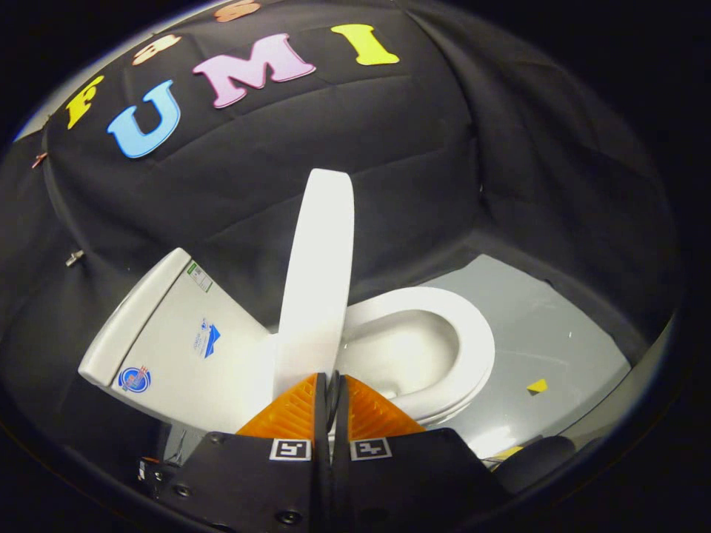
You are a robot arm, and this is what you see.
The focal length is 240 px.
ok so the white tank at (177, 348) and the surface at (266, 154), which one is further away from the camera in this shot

The surface at (266, 154)

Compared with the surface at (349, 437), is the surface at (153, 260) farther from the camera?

Yes

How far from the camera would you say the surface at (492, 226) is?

38.6 in

